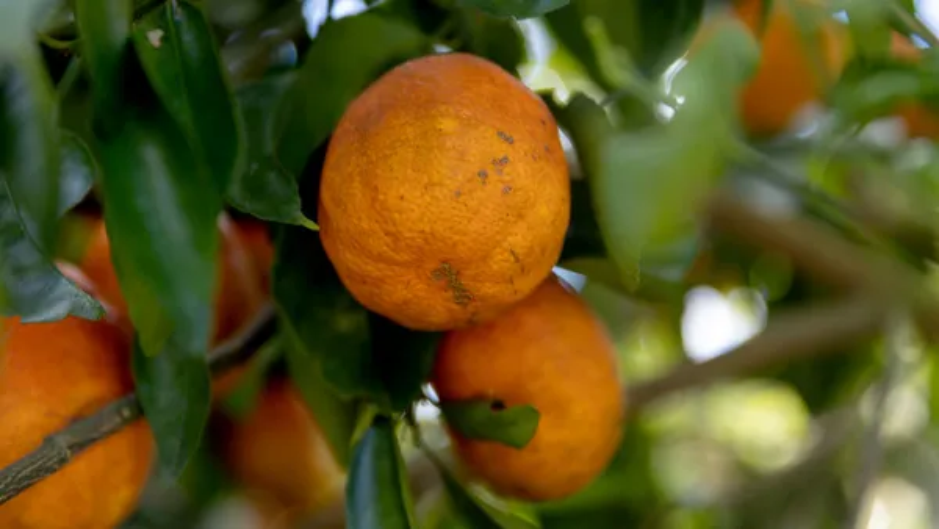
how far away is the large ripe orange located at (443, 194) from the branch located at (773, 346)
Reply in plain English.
The distance from the branch located at (773, 346) to the large ripe orange located at (443, 194) is 29.2 cm.

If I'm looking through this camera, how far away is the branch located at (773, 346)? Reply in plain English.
The camera is separated from the branch located at (773, 346) by 70.7 cm.

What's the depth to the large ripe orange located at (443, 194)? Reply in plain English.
Looking through the camera, the large ripe orange located at (443, 194) is about 45.2 cm away.

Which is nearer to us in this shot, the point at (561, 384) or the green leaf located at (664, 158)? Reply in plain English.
For the point at (561, 384) versus the green leaf located at (664, 158), closer to the camera is the green leaf located at (664, 158).

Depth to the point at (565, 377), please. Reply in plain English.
The camera sees the point at (565, 377) at a depth of 51.7 cm.

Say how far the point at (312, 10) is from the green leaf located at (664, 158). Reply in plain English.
The distance separating the point at (312, 10) and the green leaf located at (664, 158) is roughly 21.9 cm.

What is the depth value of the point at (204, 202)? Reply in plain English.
The camera is separated from the point at (204, 202) by 44.9 cm.

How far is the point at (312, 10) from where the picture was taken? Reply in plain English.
The z-distance from the camera to the point at (312, 10) is 55.3 cm.

